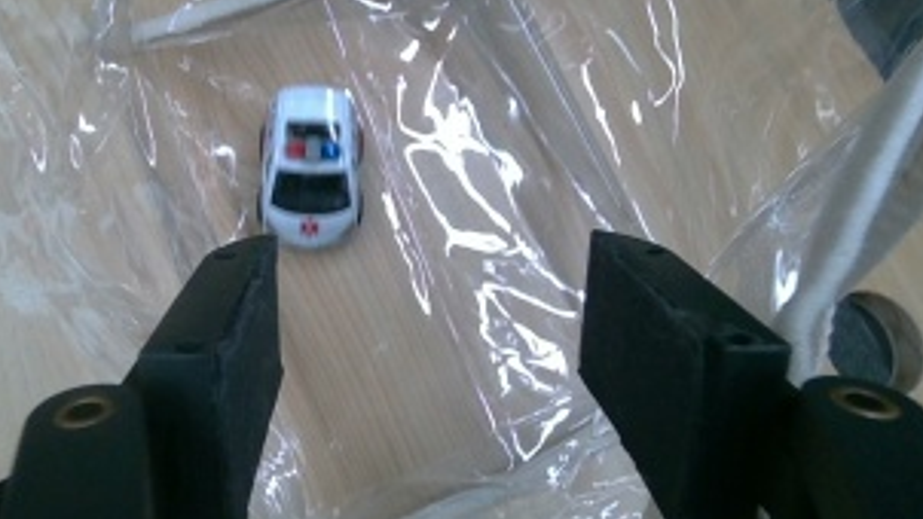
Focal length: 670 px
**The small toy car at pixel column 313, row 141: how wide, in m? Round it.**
Roughly 0.04 m.

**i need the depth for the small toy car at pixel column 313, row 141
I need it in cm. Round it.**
Roughly 27 cm.

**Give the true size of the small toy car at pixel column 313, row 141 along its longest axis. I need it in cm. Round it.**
Roughly 7 cm.

